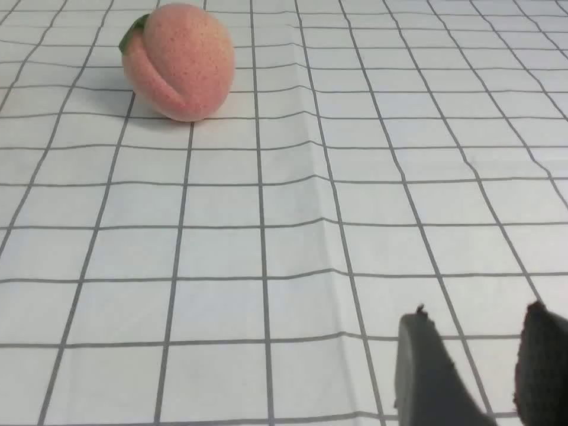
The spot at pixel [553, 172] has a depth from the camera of 38.5cm.
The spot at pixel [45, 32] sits 52.8cm from the camera.
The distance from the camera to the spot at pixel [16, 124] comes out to 40.4cm.
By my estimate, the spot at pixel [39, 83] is 45.2cm from the camera.
